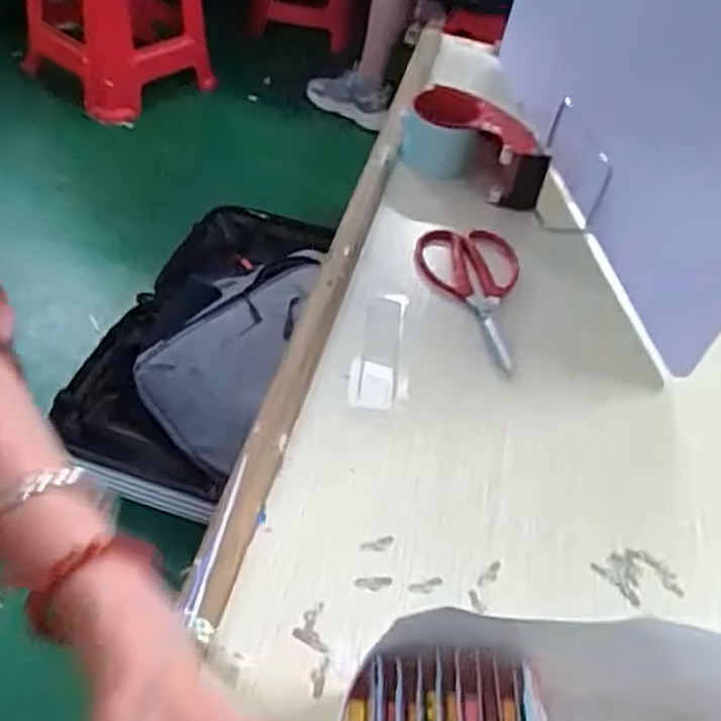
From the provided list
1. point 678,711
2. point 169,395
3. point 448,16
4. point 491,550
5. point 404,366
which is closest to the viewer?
point 678,711

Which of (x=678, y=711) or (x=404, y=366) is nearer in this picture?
(x=678, y=711)

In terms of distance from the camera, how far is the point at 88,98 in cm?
204.8

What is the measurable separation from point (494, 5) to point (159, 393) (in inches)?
42.22

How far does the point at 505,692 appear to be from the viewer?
1.301 feet

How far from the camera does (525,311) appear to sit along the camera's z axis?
2.233 feet

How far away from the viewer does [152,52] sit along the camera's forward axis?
7.106 ft

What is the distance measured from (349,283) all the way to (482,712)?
38.6 cm

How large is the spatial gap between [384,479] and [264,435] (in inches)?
3.64

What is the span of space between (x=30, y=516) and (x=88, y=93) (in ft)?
6.677

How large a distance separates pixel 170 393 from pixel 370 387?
71.5 centimetres

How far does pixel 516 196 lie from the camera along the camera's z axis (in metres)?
0.788

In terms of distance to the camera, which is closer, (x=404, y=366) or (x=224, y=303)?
(x=404, y=366)

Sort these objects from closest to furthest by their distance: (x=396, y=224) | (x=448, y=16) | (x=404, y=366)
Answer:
(x=404, y=366), (x=396, y=224), (x=448, y=16)

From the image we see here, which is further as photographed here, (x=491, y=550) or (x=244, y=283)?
(x=244, y=283)

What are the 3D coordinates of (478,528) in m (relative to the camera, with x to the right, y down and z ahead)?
(0.082, 0.117, 0.512)

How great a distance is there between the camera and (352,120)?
7.266 ft

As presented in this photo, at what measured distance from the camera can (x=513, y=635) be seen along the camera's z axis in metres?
0.370

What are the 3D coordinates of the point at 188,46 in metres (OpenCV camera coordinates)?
(-0.514, -0.936, 2.205)

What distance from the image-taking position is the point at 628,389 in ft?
2.070

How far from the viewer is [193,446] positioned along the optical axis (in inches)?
47.08

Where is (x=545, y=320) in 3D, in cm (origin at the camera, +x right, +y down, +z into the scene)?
(17.1, -3.7, 68.1)

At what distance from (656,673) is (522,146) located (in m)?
0.510
